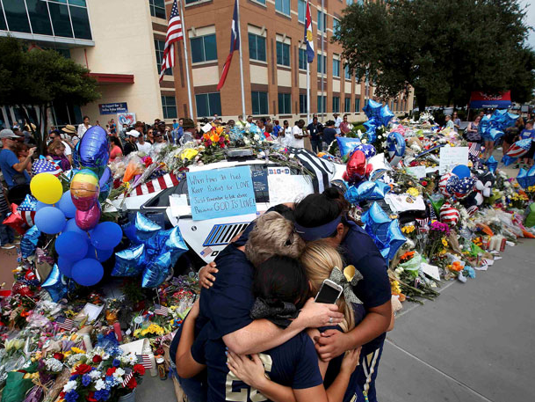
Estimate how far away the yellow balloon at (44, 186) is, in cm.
283.4
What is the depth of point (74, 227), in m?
3.012
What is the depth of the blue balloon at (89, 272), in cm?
298.8
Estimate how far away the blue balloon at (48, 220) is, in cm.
290.6
